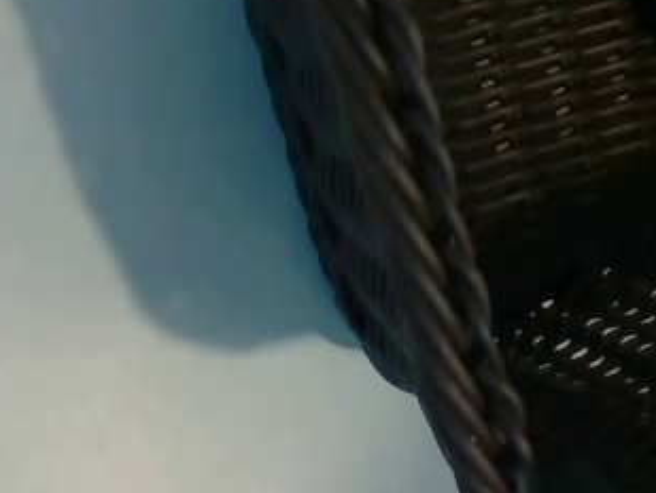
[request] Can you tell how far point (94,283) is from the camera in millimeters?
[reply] 297 millimeters
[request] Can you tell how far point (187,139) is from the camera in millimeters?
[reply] 302 millimeters
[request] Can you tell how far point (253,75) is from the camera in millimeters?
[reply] 307 millimeters
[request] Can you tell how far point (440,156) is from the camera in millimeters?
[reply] 218 millimeters
